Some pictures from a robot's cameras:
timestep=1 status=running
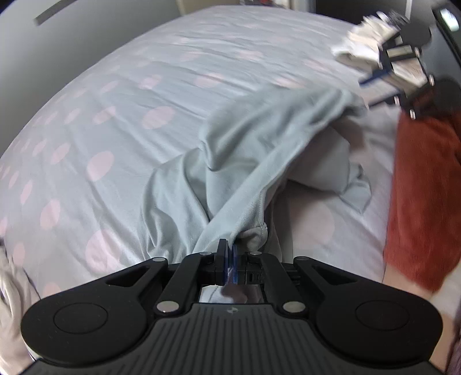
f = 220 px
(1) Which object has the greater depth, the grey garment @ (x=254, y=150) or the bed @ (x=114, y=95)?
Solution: bed
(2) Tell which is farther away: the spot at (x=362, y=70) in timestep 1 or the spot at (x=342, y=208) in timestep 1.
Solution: spot at (x=362, y=70) in timestep 1
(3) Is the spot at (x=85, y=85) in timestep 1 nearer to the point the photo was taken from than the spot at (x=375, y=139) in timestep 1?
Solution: No.
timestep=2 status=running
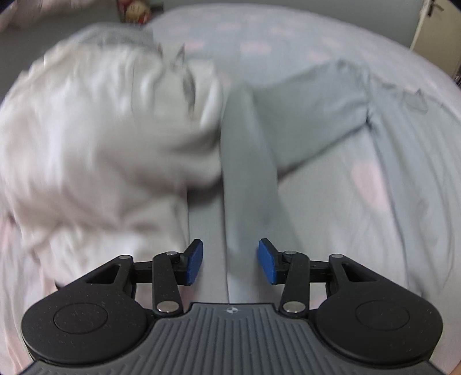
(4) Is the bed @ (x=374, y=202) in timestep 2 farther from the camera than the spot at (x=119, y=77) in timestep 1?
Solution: No.
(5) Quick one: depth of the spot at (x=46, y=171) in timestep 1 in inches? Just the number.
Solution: 14.9
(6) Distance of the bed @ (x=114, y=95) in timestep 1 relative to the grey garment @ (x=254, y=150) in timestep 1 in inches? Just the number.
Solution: 18.9
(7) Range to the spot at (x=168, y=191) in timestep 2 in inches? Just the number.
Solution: 6.8
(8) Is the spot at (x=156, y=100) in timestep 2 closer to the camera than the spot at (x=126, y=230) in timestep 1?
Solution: Yes.
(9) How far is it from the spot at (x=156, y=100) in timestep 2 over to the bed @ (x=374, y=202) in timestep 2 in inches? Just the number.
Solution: 10.3
